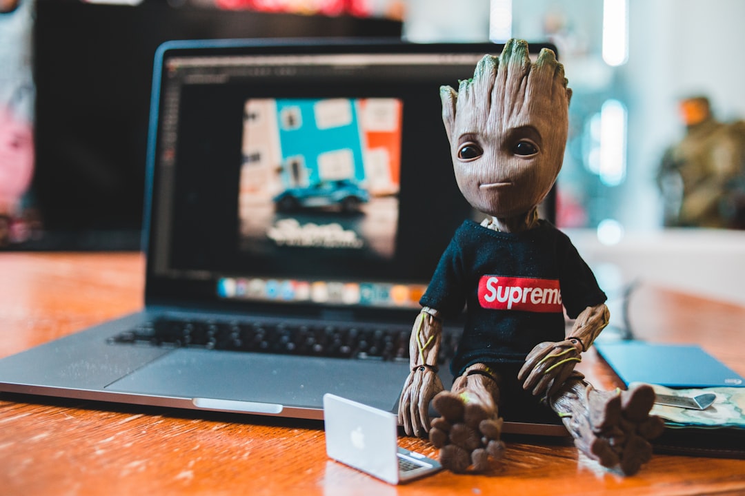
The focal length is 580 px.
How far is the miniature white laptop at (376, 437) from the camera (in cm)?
35.1
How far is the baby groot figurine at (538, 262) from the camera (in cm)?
40.7
